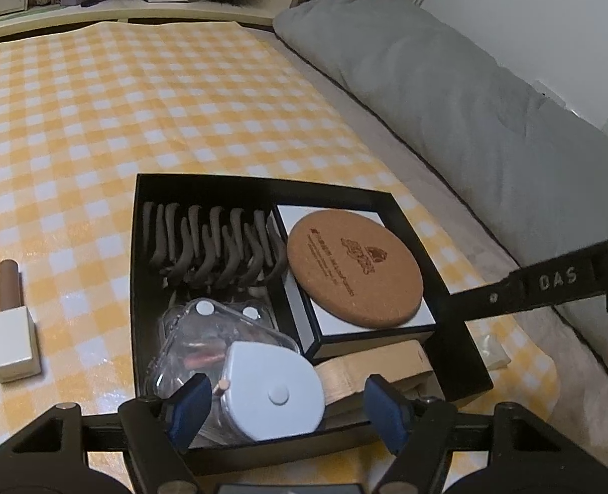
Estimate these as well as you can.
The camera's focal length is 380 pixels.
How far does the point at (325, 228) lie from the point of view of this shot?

Close to 25.8 centimetres.

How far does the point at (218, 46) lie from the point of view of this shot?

Close to 53.8 centimetres.

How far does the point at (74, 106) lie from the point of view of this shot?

Close to 33.8 centimetres.

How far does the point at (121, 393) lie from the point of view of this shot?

Close to 18.9 centimetres.

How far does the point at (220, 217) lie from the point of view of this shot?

Close to 25.1 centimetres.

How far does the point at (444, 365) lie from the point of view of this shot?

Close to 23.3 centimetres.

